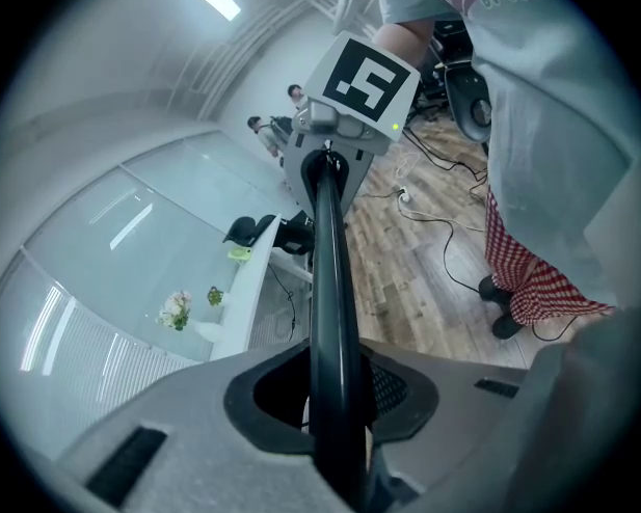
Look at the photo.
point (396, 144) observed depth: 1941 mm
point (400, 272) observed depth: 1073 mm
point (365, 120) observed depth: 106 mm
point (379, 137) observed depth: 132 mm
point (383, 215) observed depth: 1486 mm
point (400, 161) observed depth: 1687 mm
